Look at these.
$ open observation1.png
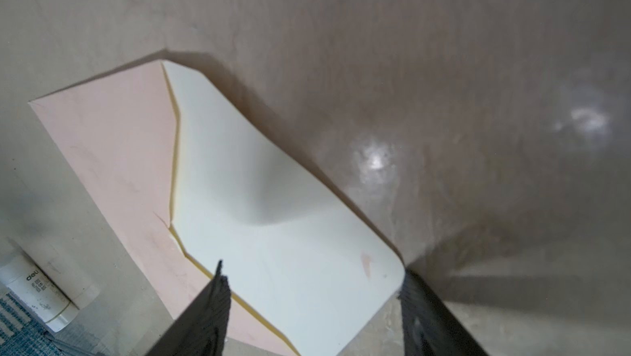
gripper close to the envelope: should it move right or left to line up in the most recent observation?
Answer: Left.
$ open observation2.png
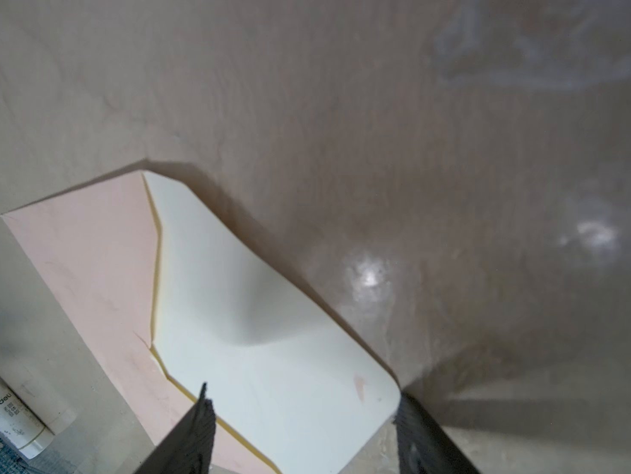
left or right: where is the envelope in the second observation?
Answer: Left.
